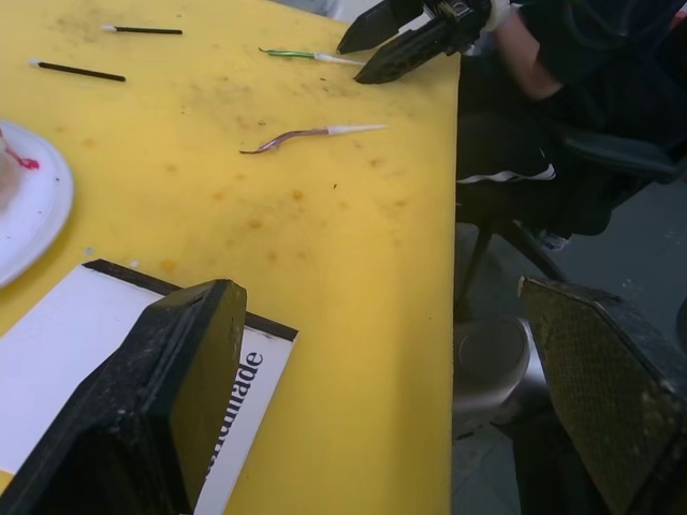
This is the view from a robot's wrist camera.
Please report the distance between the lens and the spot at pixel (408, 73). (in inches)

13.4 in

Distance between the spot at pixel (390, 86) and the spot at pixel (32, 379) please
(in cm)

28.1 cm

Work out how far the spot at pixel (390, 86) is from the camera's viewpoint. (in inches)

12.4 in

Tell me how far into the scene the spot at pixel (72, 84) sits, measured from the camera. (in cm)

23.7 cm

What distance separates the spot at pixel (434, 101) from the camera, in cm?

31.8 cm

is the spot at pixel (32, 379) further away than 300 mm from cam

no

